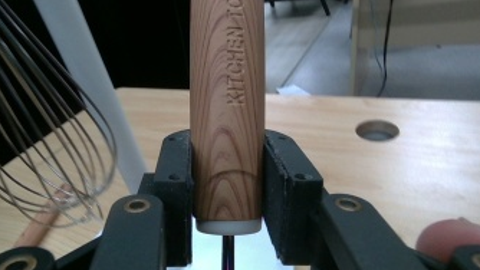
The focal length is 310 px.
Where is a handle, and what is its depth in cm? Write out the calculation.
Pixel: (226, 29)
Endpoints: (190, 105), (263, 105)
Size in pixels = 263 - 190 = 73 px
Real size ~ 2.3 cm
Depth = focal length * real size / size in pixels = 310 * 2.3 / 73 = 9.8 cm
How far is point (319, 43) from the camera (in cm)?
244.8
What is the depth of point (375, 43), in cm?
140.1
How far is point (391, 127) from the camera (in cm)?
39.5
